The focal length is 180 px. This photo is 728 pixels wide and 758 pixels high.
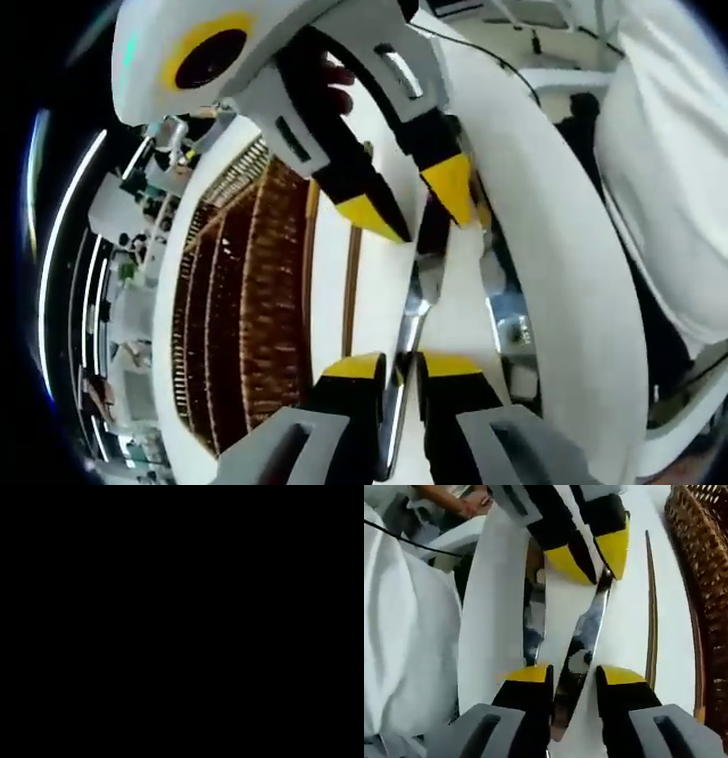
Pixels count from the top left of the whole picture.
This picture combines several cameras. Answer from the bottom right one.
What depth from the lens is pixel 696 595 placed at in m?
0.111

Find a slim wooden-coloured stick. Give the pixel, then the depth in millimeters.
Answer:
[651, 612], 122 millimeters

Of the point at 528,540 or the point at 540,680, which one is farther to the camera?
the point at 528,540

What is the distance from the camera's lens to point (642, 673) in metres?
0.114

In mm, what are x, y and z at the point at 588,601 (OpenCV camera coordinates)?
(33, -15, 136)

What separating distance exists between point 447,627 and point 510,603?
174mm

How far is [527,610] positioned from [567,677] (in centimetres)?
6.2

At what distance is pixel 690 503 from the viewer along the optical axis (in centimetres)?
8.7

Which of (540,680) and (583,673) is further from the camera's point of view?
(583,673)

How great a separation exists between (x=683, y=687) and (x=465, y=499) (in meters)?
0.751

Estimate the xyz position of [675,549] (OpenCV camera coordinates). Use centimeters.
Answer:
(12.3, -6.5, 12.7)

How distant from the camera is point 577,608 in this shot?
13.7 cm

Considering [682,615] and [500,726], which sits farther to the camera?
[682,615]

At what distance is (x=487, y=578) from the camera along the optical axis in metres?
0.163

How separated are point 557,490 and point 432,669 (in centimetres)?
29.9

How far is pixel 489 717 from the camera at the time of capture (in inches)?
2.59

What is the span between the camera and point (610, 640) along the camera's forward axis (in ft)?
0.411

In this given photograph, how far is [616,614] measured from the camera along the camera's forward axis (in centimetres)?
12.8
